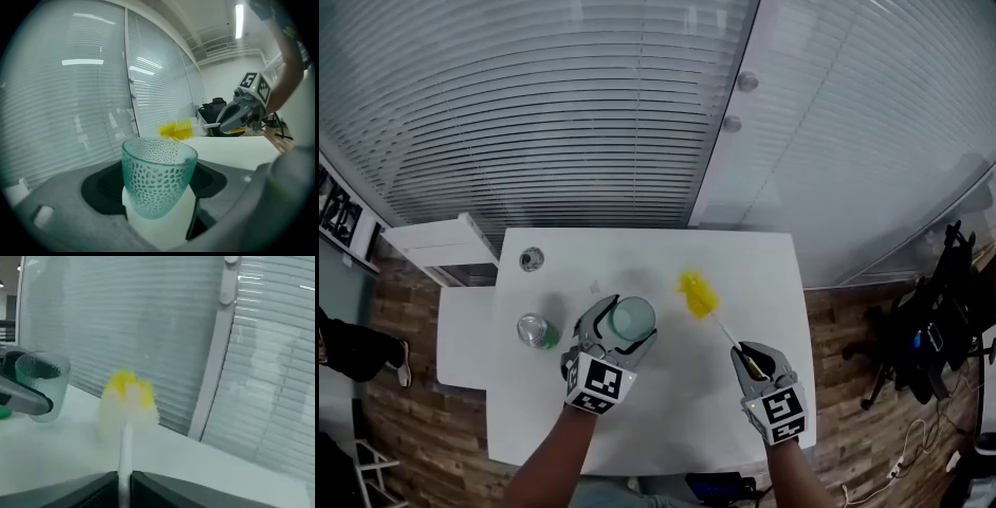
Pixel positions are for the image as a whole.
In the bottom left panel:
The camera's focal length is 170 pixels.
I want the one farther from the camera, the point at (256, 318) or the point at (34, 454). Answer in a sentence.
Answer: Ranking the point at (256, 318) and the point at (34, 454) by depth, the farther comes out as the point at (256, 318).
Distance of the point at (78, 406) from the lens? Answer in a sentence.
Answer: The camera sees the point at (78, 406) at a depth of 44.1 cm.
The point at (271, 495) vs the point at (272, 407), which is nearer the lens? Answer in a sentence.
Answer: Of the point at (271, 495) and the point at (272, 407), the camera is closer to the point at (271, 495).
the depth at the point at (63, 379)? Answer in a sentence.
Answer: The distance between the lens and the point at (63, 379) is 20.5 cm.
